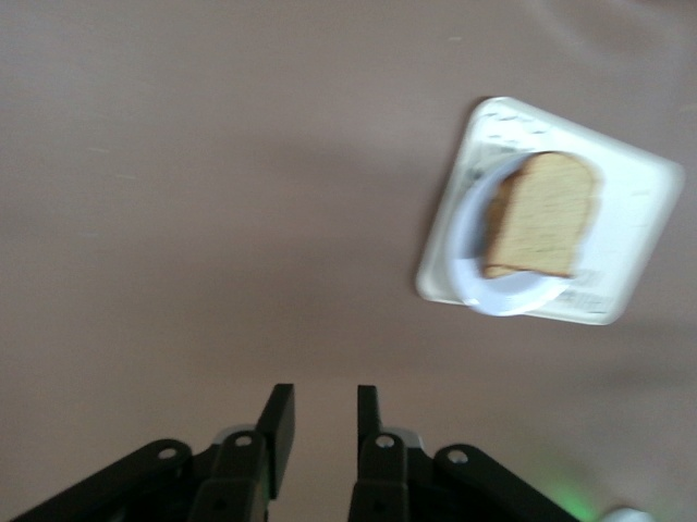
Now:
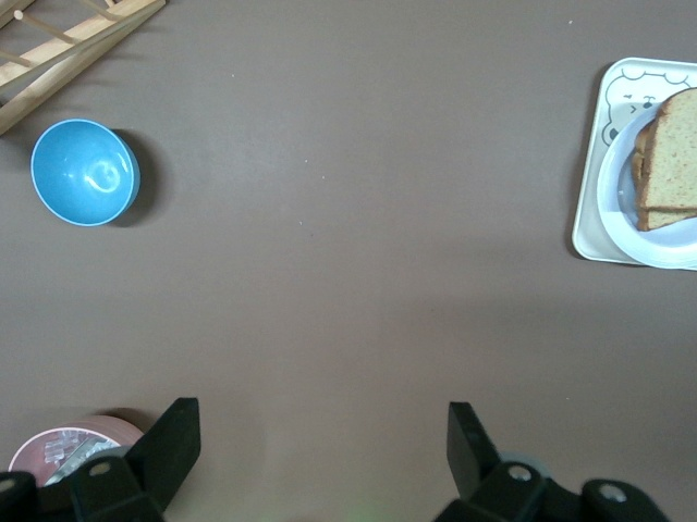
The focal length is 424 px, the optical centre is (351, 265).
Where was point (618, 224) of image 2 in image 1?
[462, 268]
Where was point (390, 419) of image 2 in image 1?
hidden
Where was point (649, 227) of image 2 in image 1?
[491, 276]
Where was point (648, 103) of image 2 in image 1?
[512, 148]
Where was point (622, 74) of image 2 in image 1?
[493, 112]
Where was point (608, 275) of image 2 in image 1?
[445, 315]
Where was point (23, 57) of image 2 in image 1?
out of view
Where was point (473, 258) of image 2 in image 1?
[313, 292]
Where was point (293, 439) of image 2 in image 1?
hidden
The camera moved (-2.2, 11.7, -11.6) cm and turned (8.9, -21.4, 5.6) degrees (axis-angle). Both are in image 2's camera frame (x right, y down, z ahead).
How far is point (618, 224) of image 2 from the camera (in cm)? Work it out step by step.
In image 1: (462, 268)
Lens distortion: small
Corrected for the turn = (462, 268) rotated by (-8.9, 21.4, -5.6) degrees = (666, 320)
Parallax in y = 320 - 224 = 96 px
Pixels from centre = 320 - 265 = 55 px
Depth = (focal length · move down - pixels from centre · move ahead) / parallax = (424 · 11.7 - 55 · (-11.6)) / 96 = (4960.8 - (-638)) / 96 = 5598.8 / 96 = 58.3 cm
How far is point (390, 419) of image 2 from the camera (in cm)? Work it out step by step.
In image 1: hidden, so can't triangulate
Estimated depth ≈ 64.3 cm
